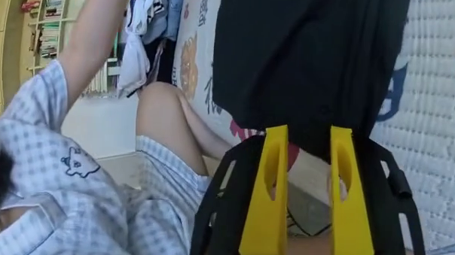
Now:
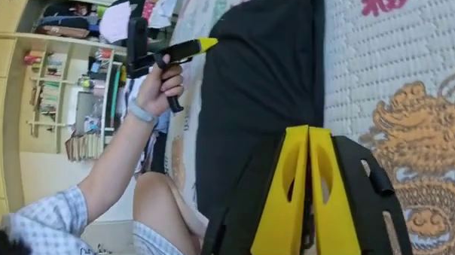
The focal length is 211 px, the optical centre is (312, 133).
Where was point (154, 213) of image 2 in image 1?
[159, 124]
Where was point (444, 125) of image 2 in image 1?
out of view
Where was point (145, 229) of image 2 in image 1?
[149, 142]
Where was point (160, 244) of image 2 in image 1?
[165, 158]
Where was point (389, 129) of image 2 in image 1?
out of view
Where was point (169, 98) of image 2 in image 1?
moved
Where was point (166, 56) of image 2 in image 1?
moved
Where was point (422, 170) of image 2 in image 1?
out of view
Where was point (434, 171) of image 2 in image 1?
out of view
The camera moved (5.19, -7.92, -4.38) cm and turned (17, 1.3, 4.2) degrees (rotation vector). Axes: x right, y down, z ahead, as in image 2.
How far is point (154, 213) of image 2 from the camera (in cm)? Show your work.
Same point in image 1: (159, 124)
Lens distortion: too large to triangulate
Estimated depth ~ 43.6 cm
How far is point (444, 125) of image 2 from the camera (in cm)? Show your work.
Same point in image 1: out of view, so can't triangulate
Estimated depth ~ 11.2 cm
